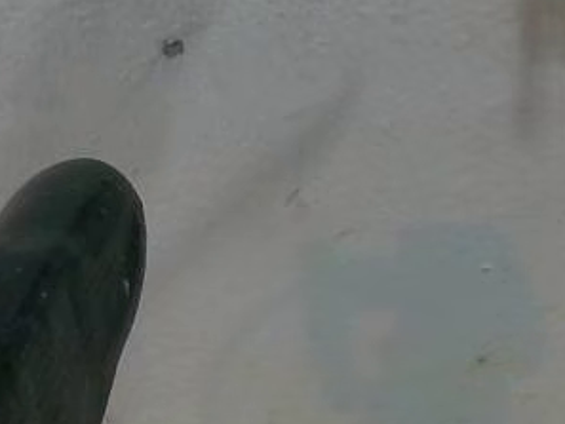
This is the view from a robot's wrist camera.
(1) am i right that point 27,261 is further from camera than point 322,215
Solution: no
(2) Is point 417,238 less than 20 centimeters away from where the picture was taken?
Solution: no
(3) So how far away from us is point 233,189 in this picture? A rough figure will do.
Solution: 34 centimeters
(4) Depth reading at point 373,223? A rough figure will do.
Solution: 36 centimeters
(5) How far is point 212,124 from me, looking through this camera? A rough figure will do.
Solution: 32 centimeters
